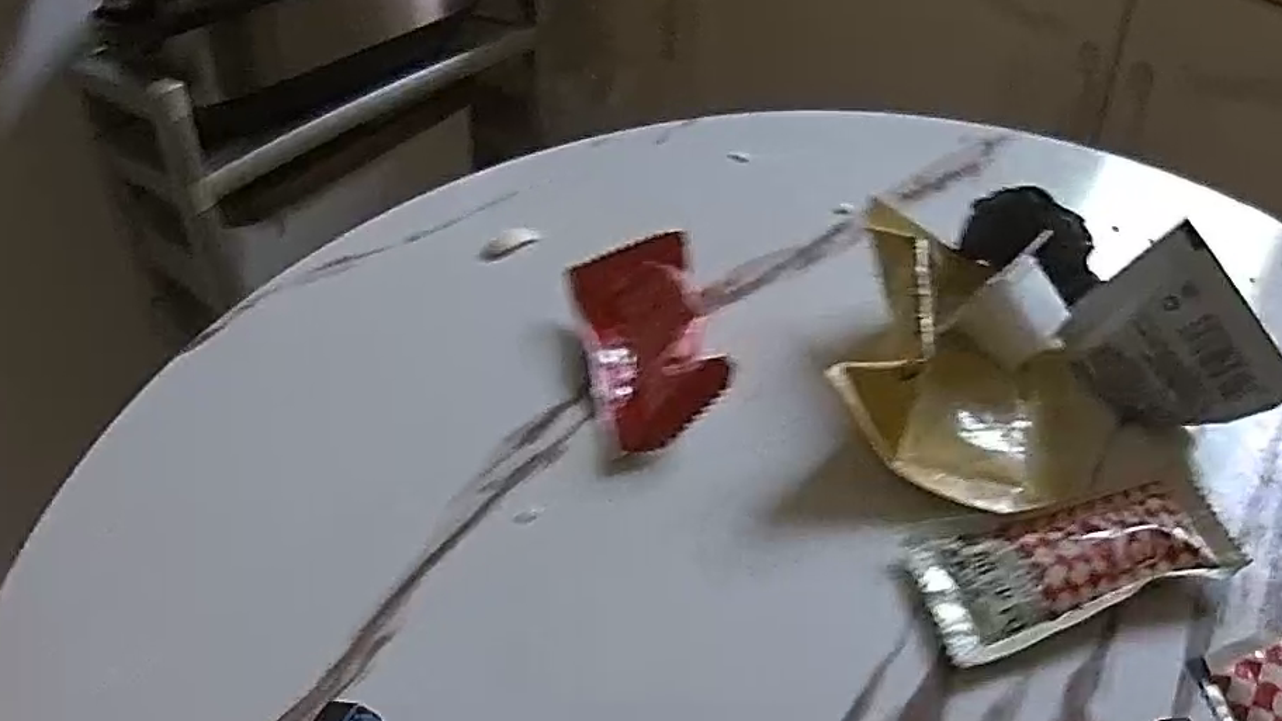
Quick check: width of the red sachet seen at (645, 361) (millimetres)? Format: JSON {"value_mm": 36}
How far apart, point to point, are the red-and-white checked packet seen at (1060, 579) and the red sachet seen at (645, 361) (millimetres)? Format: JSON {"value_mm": 129}
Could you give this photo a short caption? Crumpled wrappers on a round table
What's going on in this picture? Several packets and crumpled wrappers lie on a round white table with dark marble-like veins, along with a dark lump and a few small pale bits.
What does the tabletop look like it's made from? It looks like white marble or a marble-patterned surface.
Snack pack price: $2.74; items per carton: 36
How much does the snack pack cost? $2.74
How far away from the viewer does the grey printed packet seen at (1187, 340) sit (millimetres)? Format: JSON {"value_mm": 236}
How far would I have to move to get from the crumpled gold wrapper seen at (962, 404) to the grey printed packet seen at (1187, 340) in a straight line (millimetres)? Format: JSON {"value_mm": 69}
